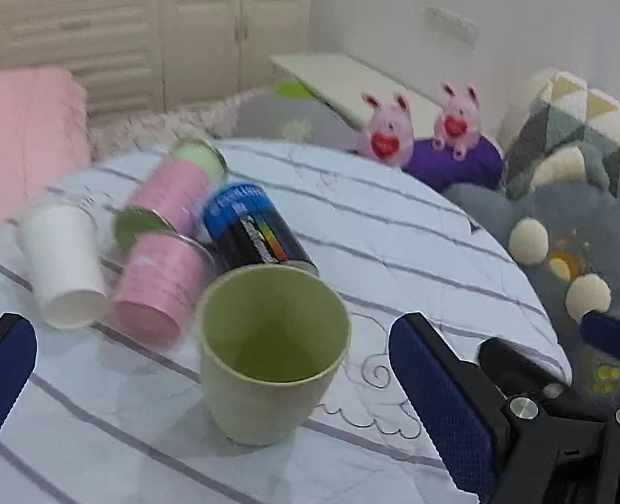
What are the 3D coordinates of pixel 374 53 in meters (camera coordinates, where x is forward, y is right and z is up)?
(1.663, 0.303, 0.814)

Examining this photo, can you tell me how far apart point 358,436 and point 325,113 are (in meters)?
1.16

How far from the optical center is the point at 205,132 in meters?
1.44

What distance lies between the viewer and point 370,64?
5.594ft

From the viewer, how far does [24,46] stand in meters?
1.36

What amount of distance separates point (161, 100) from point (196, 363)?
1866mm

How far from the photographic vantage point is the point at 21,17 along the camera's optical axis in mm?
1281

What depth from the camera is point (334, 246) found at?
419 mm

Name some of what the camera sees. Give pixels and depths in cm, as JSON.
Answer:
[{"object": "striped white cloth", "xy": [149, 501], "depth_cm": 21.0}, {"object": "pale green cup", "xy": [271, 355], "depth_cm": 26.2}, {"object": "blue-black can", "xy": [254, 232], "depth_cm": 32.7}, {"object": "white paper cup", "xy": [64, 262], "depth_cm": 27.5}]

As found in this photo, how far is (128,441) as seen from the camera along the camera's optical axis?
23.7 cm

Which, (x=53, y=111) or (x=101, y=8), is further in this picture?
(x=101, y=8)

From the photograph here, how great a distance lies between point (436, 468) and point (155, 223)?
0.28 m

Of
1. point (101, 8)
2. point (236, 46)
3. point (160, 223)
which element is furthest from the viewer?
point (236, 46)

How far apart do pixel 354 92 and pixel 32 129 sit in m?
1.06

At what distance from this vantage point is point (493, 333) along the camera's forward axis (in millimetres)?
356

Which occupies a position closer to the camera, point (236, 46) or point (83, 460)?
point (83, 460)

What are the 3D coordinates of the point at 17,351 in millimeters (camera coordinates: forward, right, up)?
(87, -70, -27)

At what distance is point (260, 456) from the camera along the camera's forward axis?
250 millimetres
